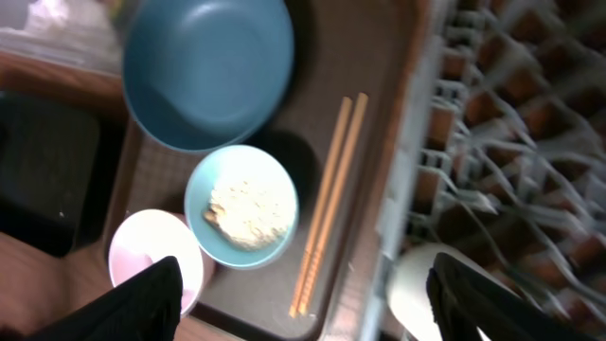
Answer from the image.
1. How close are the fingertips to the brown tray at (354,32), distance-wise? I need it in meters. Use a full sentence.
Right now, the brown tray at (354,32) is 0.297 m from the gripper tips.
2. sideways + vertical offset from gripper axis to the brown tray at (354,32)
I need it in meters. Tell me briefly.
It's 0.056 m to the right and 0.068 m up.
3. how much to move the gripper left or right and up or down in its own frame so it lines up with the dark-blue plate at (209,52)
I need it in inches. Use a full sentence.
It's 4.3 in to the left and 1.8 in up in the gripper's frame.
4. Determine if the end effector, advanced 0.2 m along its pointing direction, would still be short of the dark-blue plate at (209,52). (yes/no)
Yes
